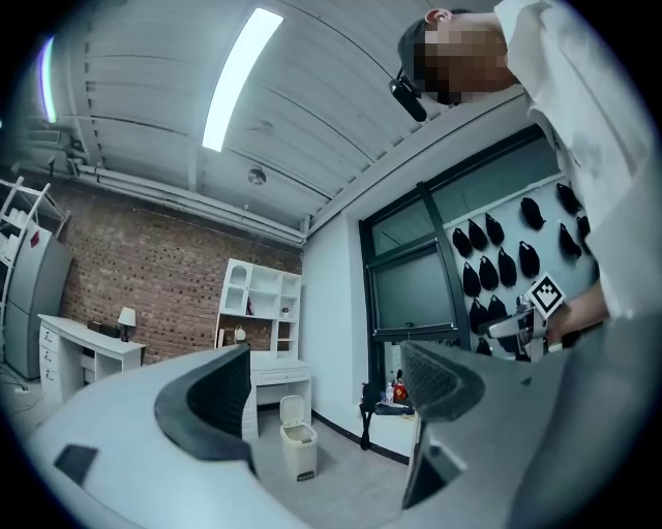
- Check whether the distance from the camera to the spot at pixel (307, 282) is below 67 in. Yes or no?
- no
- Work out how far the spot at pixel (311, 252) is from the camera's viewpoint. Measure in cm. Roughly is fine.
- 254 cm, roughly.
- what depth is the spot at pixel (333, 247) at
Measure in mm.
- Roughly 2067 mm.
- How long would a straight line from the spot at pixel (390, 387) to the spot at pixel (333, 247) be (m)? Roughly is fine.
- My estimate is 1.72 m.
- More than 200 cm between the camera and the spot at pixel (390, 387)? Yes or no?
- no
